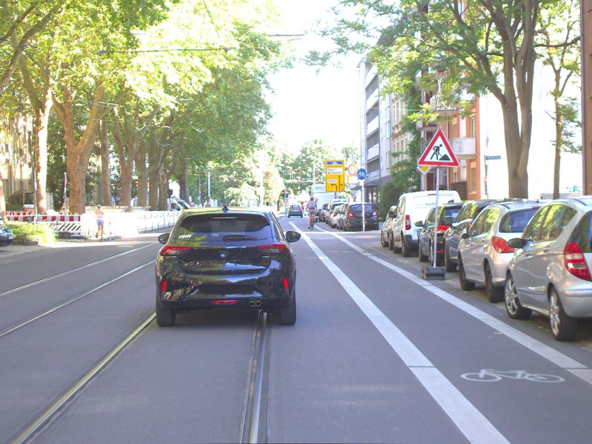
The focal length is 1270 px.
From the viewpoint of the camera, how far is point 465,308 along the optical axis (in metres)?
18.2

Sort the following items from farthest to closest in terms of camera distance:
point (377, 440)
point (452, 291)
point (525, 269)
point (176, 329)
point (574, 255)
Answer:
1. point (452, 291)
2. point (525, 269)
3. point (176, 329)
4. point (574, 255)
5. point (377, 440)

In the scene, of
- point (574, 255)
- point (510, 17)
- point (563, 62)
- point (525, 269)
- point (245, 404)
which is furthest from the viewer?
point (563, 62)

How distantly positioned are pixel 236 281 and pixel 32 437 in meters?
6.19

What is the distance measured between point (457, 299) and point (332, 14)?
22.5 meters

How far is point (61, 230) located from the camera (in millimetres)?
51156

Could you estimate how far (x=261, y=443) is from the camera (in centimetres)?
814

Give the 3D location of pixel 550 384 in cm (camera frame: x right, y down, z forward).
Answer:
(217, 138, 1080)

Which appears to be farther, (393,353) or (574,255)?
(574,255)

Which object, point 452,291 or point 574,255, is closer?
point 574,255

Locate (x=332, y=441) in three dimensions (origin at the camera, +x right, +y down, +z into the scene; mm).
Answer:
(228, 1379, 8042)

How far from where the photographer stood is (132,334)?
14680mm

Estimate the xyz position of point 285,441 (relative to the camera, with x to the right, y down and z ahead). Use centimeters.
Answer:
(-6, 139, 808)

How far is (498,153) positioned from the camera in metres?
57.9

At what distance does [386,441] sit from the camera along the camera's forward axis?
807 cm

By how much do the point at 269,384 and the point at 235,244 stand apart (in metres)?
4.21

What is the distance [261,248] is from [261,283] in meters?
0.39

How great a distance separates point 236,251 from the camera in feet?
47.2

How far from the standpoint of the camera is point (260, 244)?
47.6 ft

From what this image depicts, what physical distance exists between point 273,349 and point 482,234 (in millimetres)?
9232

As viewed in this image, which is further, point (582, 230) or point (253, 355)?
point (582, 230)

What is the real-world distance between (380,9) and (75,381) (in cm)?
3113

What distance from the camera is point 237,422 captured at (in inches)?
344
